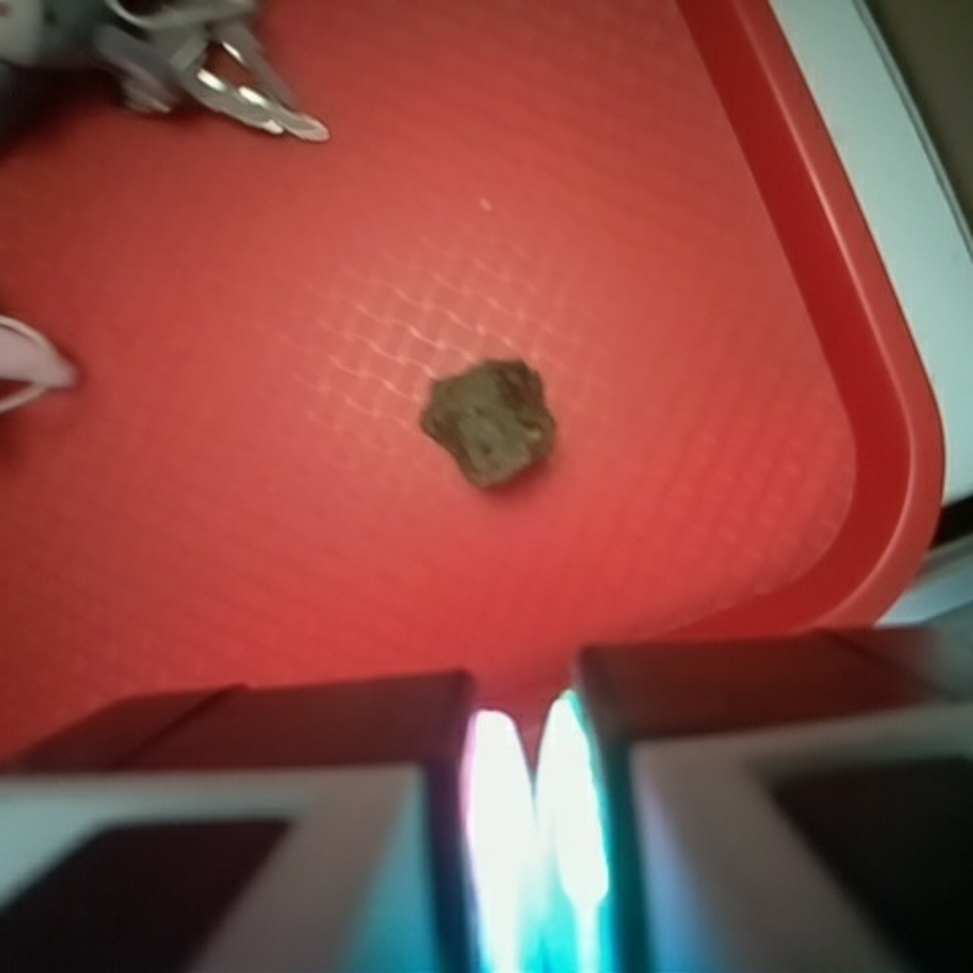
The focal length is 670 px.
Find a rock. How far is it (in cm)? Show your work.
Pixel: (487, 414)
Endpoints: (468, 370), (511, 479)
Apparent size = sqrt((511 - 468)^2 + (479 - 370)^2) = 117 px
True size ≈ 2.8 cm
Depth = focal length * true size / apparent size = 670 * 2.8 / 117 = 16.0 cm
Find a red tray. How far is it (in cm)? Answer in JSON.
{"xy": [596, 191], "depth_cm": 18.3}
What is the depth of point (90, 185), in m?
0.182
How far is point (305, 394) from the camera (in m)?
0.180
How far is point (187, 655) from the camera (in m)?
0.180
